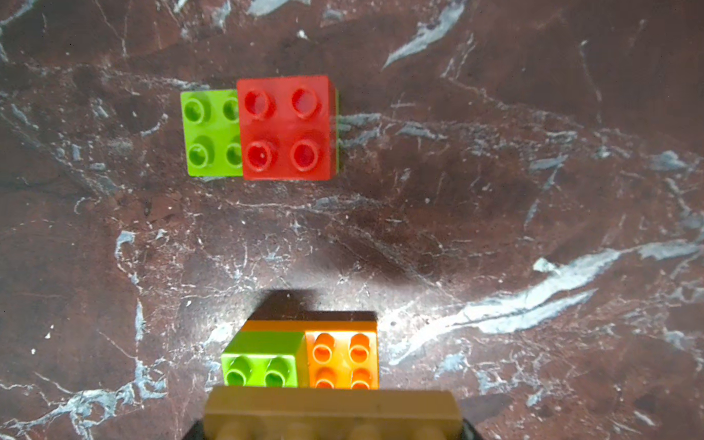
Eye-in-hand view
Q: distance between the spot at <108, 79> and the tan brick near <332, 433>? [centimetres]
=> 16
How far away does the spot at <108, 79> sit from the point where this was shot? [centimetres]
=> 15
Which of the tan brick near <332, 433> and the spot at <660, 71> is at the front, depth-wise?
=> tan brick near <332, 433>
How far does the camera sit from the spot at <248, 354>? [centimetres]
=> 14
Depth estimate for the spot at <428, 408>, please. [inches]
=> 3
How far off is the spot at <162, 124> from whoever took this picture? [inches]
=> 6
